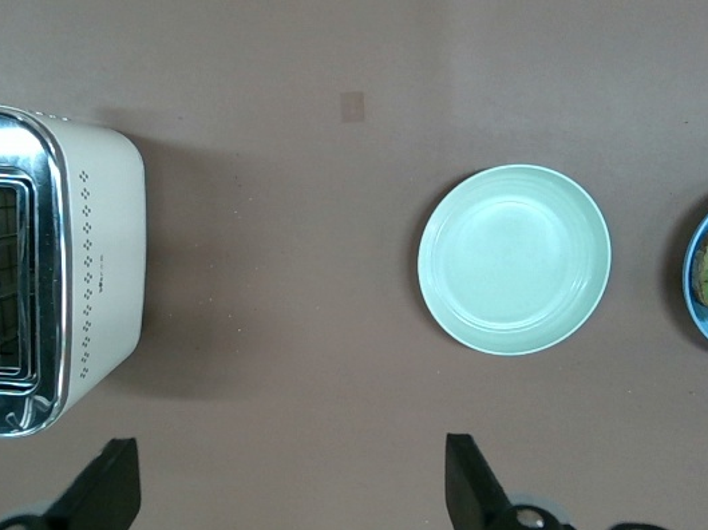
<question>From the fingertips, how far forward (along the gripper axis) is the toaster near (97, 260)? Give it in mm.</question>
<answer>254 millimeters</answer>
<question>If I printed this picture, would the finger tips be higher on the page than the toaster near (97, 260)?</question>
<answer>No</answer>
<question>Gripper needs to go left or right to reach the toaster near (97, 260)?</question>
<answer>Left</answer>
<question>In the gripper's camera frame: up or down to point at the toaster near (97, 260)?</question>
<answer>Up</answer>
